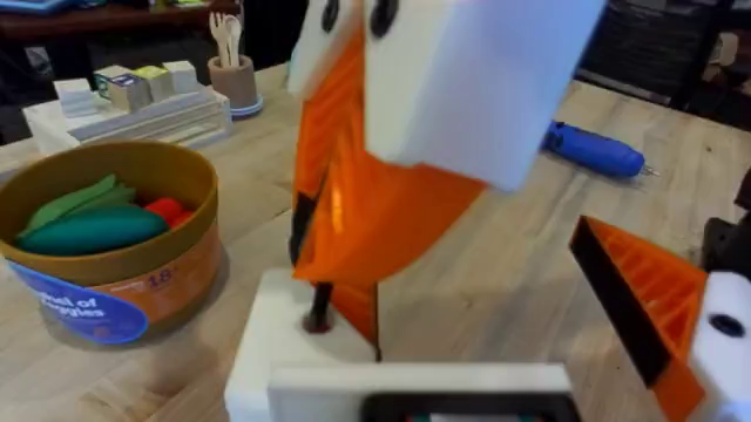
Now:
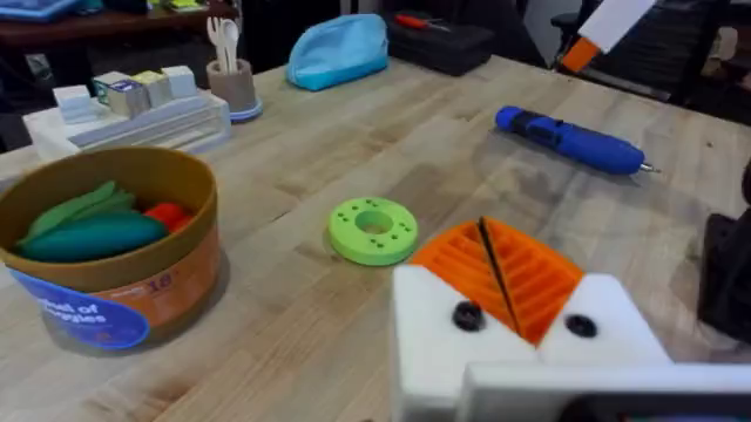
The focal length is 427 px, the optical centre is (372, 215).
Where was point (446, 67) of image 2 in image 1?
hidden
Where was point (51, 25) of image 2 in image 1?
[51, 17]
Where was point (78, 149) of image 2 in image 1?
[78, 142]
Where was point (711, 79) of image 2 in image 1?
[711, 84]
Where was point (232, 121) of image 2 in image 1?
[233, 117]
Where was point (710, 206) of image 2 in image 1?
[709, 210]
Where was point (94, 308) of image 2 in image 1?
[93, 302]
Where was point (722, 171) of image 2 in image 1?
[721, 176]
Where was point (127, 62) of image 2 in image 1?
[128, 57]
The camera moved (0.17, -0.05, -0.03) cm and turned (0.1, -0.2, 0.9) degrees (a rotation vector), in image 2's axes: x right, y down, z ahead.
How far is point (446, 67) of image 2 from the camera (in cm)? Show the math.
In image 1: hidden, so can't triangulate
Depth by eye: about 82.5 cm
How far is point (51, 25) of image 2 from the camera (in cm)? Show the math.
In image 1: (51, 17)
Lens distortion: small
Without the rotation = (51, 17) rotated by (-0.1, 0.2, -0.9) degrees = (51, 23)
Shift in y = 23 - 25 = -2 px, too small to triangulate
Depth by eye: about 116.4 cm
